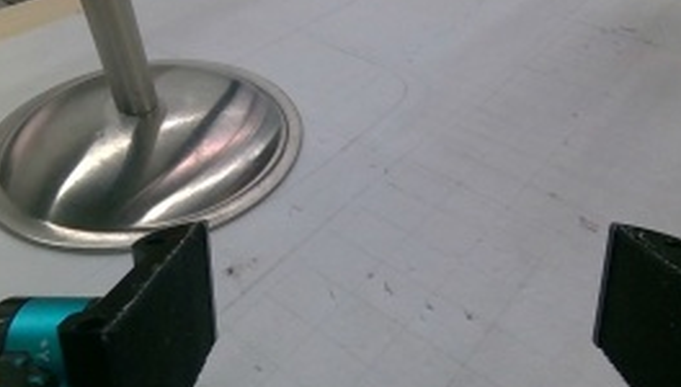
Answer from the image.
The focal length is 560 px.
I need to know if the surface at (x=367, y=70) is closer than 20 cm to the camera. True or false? false
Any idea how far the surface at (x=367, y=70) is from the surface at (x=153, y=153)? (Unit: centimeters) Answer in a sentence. The surface at (x=367, y=70) and the surface at (x=153, y=153) sit about 13.5 cm from each other.
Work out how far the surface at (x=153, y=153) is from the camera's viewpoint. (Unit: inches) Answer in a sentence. The distance between the lens and the surface at (x=153, y=153) is 10.1 in.
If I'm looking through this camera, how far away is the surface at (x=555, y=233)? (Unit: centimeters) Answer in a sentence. The z-distance from the camera to the surface at (x=555, y=233) is 23.0 cm.
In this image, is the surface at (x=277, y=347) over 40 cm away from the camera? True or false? false
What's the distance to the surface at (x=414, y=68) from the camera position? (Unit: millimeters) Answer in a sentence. From the lens, the surface at (x=414, y=68) is about 332 mm away.
